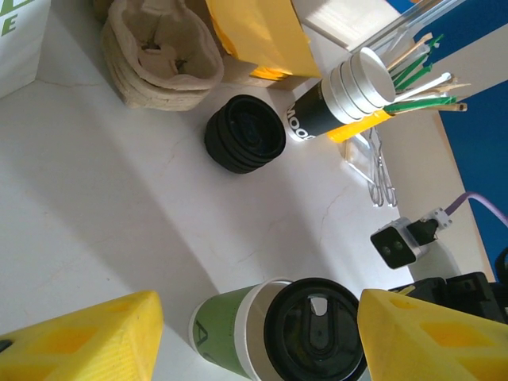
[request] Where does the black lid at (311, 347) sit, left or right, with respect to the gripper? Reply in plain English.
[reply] I'm going with right.
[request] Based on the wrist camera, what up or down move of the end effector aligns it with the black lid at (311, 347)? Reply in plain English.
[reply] You need 13.7 centimeters down.
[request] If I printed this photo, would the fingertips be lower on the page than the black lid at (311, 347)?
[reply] No.
